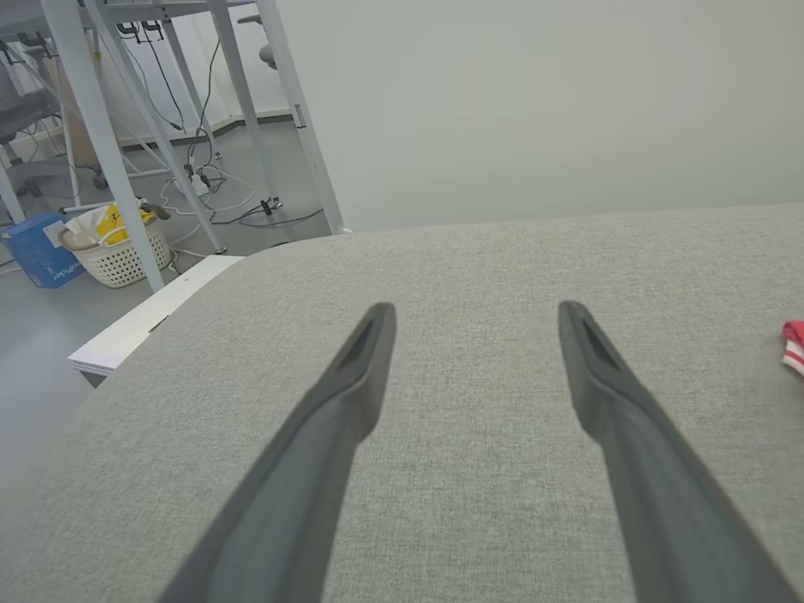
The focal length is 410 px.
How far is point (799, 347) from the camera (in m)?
0.224
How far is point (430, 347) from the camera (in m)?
0.273
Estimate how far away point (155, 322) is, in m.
0.713
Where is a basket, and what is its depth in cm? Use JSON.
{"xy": [122, 255], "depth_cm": 120.6}
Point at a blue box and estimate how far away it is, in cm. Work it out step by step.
Pixel: (42, 255)
Endpoints: (28, 218), (58, 287)
Apparent span = √((58 − 28)² + (287 − 218)²) = 75 px
Real span ≈ 23.6 cm
Depth = focal length × real span / apparent span = 410 × 23.6 / 75 = 129.0 cm
